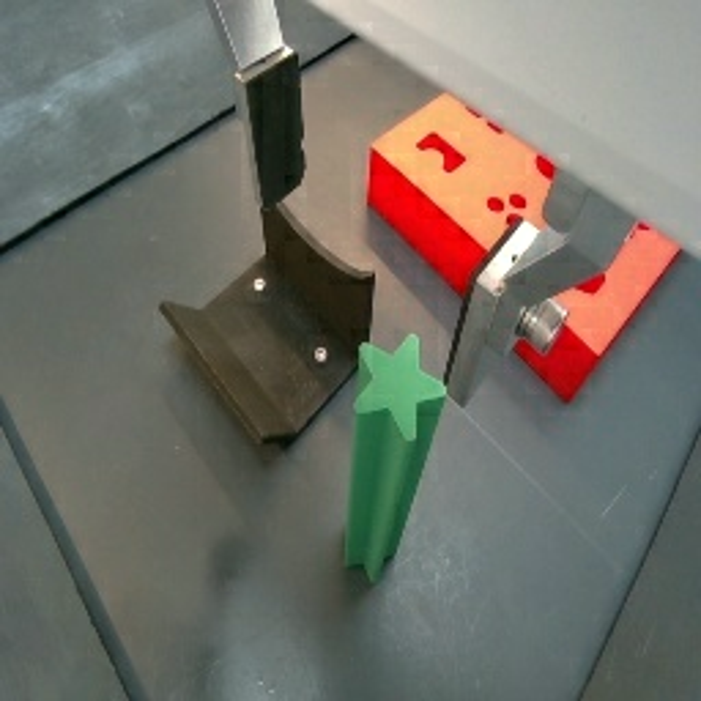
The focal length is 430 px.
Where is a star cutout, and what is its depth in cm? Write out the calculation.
Position in the image: (395, 384)
Endpoints: (363, 384), (445, 389)
Span in the image = √((445 - 363)² + (389 - 384)²) = 82 px
Physical span ≈ 3.0 cm
Depth = focal length · physical span / span in the image = 430 · 3.0 / 82 = 15.7 cm
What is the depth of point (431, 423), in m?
0.168
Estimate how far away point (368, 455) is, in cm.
17.6
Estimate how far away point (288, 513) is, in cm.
28.8
